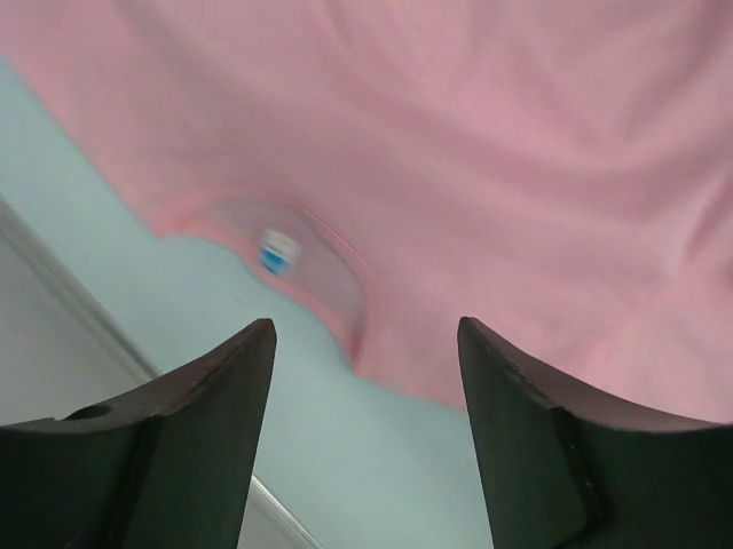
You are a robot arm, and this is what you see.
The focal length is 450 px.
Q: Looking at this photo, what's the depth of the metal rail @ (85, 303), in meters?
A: 0.37m.
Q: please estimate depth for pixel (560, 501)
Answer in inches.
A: The camera is 3in from pixel (560, 501).
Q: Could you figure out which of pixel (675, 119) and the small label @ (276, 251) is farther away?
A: The small label @ (276, 251) is farther.
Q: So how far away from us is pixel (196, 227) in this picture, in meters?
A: I'd estimate 0.33m.
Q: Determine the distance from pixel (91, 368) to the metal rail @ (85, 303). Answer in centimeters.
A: About 6cm.
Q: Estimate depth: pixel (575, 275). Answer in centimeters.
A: Close to 27cm.
